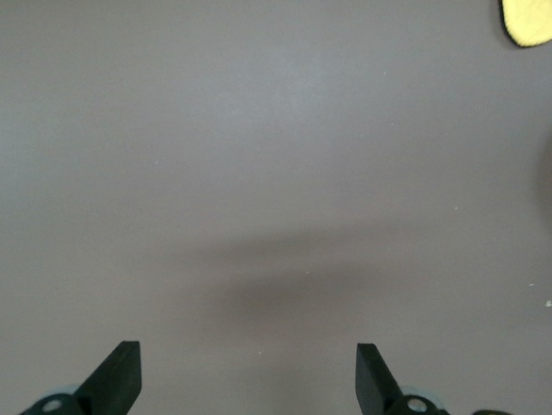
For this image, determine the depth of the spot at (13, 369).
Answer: 63.0 centimetres
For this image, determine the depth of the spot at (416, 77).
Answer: 54.3 centimetres
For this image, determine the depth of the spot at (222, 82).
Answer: 55.0 centimetres
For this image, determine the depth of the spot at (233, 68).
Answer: 54.6 centimetres
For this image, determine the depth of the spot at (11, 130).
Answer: 56.8 centimetres
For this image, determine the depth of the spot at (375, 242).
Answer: 58.2 centimetres
